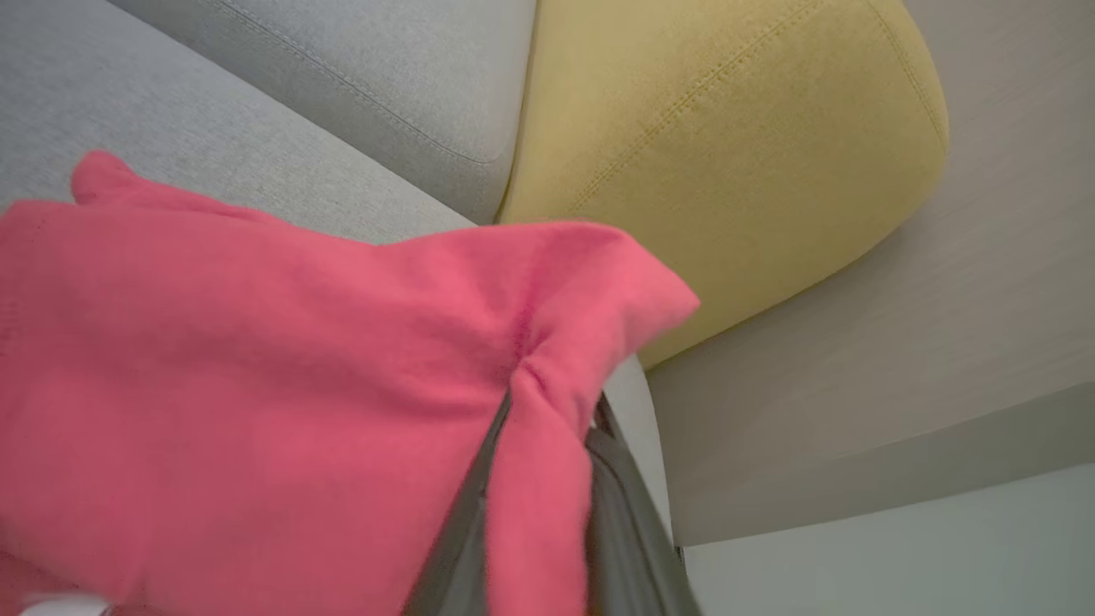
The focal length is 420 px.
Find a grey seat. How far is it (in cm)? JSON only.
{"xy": [257, 162], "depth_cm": 24.3}
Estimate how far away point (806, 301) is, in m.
0.487
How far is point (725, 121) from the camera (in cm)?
33.8
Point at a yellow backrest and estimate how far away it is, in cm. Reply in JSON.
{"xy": [710, 154], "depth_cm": 35.6}
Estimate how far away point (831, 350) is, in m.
0.448
